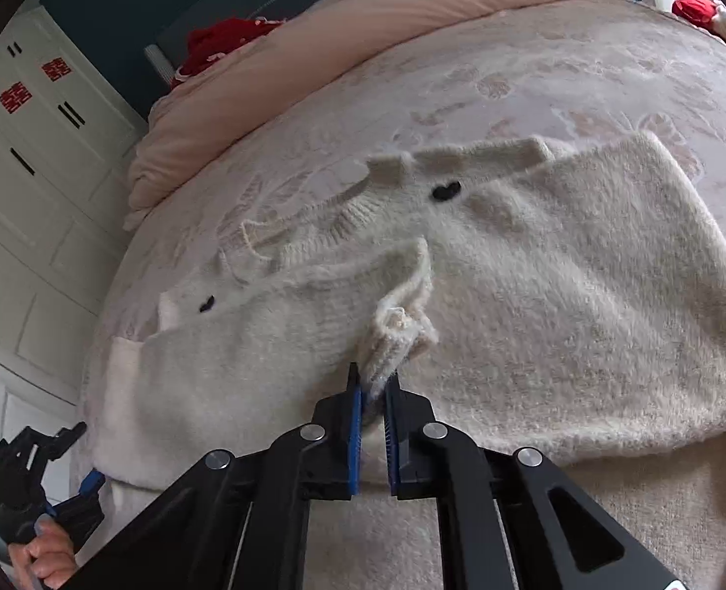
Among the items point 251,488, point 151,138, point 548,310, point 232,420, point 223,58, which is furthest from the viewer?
point 223,58

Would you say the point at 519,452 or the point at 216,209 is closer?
the point at 519,452

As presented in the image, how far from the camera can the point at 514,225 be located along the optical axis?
0.15 meters

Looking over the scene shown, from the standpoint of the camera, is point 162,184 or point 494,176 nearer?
point 494,176

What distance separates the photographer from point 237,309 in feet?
0.68

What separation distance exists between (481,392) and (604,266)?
8.4cm

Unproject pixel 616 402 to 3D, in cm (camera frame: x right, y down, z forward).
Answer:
(9.9, 4.2, 8.4)

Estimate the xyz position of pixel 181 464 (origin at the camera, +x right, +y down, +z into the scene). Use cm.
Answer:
(-12.6, 11.5, 16.0)

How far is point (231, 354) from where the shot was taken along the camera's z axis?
0.19m

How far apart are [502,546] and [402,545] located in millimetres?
81

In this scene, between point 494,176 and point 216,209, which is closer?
point 494,176

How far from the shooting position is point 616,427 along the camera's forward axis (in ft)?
0.25

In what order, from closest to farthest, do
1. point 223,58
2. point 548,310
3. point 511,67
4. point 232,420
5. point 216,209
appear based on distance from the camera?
point 548,310 → point 232,420 → point 511,67 → point 216,209 → point 223,58

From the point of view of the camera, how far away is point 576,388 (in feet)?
0.32

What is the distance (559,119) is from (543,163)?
9.9 centimetres

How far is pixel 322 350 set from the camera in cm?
15.6

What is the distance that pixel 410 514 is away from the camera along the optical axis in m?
0.10

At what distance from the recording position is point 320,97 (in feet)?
1.59

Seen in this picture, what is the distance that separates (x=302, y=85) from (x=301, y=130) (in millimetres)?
220

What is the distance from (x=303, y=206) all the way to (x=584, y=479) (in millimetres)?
289

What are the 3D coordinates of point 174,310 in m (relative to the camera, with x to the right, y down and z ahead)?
(-0.197, 0.015, 0.278)

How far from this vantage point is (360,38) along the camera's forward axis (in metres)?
0.47

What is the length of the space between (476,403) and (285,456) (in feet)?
0.27
